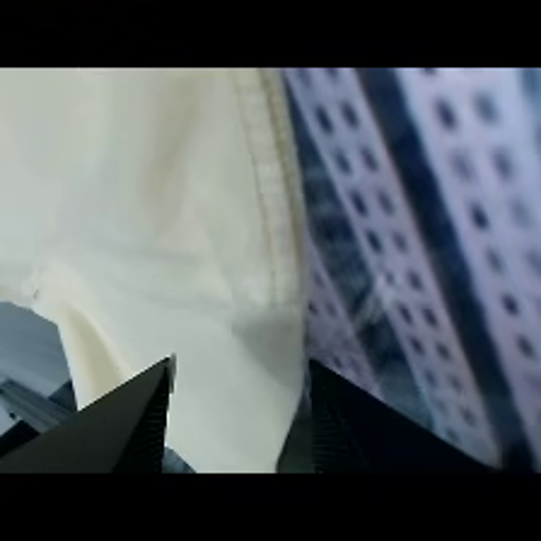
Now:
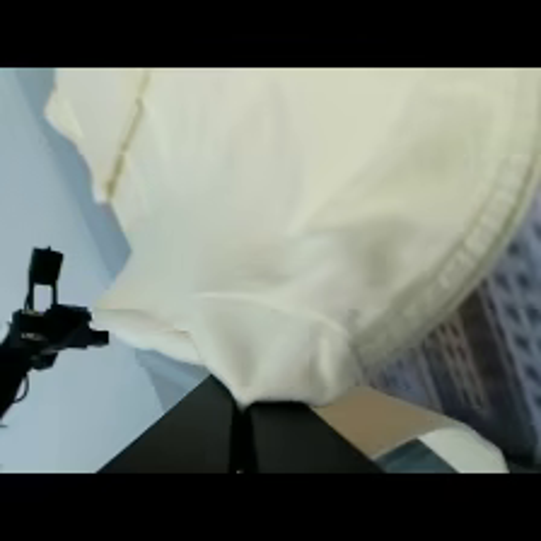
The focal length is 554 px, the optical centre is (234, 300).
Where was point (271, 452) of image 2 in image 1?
on the gripper
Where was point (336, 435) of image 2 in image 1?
on the gripper
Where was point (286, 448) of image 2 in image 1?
on the gripper
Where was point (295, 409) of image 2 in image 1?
on the gripper
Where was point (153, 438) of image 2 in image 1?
on the gripper
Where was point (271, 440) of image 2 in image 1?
on the gripper
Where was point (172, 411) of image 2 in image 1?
on the gripper
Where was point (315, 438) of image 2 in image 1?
on the gripper
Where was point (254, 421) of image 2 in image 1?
on the gripper
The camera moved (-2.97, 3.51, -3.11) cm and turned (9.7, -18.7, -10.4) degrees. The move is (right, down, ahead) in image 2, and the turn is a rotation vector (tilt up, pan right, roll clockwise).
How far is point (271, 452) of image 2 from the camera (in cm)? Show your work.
Same point in image 1: it moves with the camera, so can't triangulate
Depth by eye ≈ 11.0 cm
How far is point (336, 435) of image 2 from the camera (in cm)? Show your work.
Same point in image 1: it moves with the camera, so can't triangulate
Depth by eye ≈ 11.6 cm
